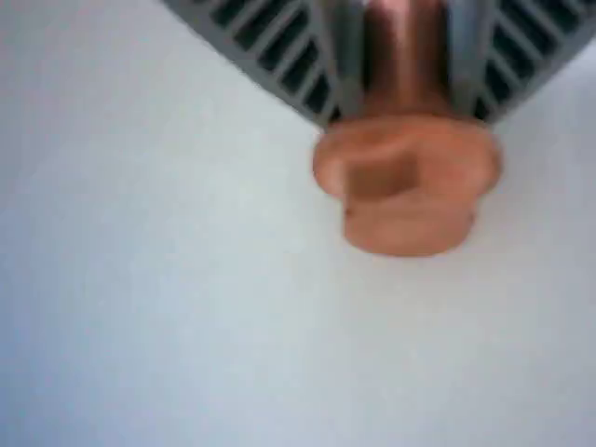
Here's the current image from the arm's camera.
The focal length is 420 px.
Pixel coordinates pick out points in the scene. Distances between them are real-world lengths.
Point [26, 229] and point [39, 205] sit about 0.008 m from each other.
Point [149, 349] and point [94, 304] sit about 0.023 m from each other.
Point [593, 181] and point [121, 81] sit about 0.166 m from each other.
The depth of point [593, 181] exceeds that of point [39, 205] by 0.037 m.
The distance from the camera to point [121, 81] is 0.116 m.
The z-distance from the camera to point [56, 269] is 0.126 m.
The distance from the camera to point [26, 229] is 0.122 m.
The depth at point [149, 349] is 0.138 m.
